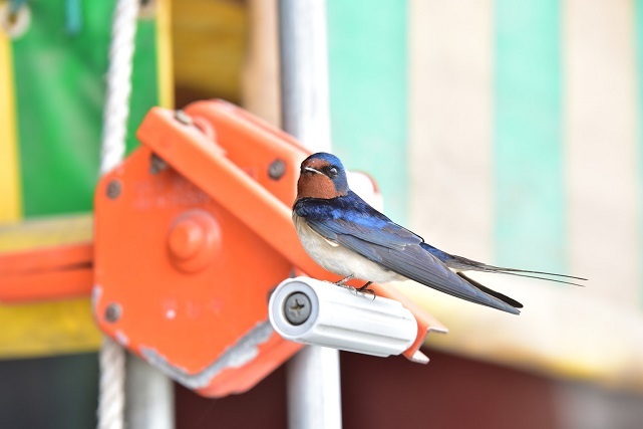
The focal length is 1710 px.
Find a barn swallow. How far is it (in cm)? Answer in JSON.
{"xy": [381, 241], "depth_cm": 83.7}
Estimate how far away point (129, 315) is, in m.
1.17
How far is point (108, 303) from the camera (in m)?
1.18
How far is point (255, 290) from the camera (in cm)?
109.3
